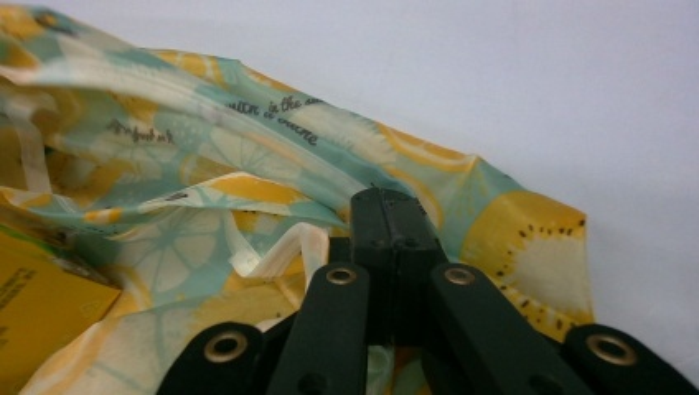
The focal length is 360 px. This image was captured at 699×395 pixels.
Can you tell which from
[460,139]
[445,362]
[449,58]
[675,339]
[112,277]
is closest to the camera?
[445,362]

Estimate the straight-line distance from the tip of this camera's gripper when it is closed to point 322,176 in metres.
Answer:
0.02

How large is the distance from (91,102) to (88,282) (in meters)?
0.09

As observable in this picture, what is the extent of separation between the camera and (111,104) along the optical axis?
0.472ft

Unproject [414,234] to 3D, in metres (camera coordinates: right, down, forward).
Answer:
(0.015, 0.009, 0.082)

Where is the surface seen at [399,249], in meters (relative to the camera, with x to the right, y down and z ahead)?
(0.011, 0.011, 0.077)

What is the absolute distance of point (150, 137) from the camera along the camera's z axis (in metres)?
0.14

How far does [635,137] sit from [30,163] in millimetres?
228

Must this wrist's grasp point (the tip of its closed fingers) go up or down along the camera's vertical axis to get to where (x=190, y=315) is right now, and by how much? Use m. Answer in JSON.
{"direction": "down", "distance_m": 0.023}

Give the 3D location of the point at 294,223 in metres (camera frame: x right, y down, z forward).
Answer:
(-0.017, 0.008, 0.109)

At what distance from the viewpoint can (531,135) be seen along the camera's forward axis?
0.426 feet

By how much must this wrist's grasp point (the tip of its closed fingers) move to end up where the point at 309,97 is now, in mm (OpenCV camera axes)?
(-24, -44, 22)

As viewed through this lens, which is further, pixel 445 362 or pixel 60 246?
pixel 60 246

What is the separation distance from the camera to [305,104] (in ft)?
0.44

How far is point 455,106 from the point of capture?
14.3 cm

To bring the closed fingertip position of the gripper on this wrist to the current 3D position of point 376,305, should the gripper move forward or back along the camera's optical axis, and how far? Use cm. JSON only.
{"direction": "back", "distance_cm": 3.4}

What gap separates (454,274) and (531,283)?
2.7 centimetres

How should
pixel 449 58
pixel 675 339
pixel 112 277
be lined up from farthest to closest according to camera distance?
1. pixel 449 58
2. pixel 112 277
3. pixel 675 339

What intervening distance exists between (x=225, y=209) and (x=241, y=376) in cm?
7.4

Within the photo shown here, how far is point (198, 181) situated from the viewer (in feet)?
0.44

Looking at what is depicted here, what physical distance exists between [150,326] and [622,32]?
19.6 cm

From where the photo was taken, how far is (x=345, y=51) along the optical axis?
0.564ft

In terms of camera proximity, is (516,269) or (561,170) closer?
(516,269)

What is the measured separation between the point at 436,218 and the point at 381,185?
0.02 meters

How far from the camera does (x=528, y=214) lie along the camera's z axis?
8.9 cm

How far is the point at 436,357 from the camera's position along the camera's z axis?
0.07 m
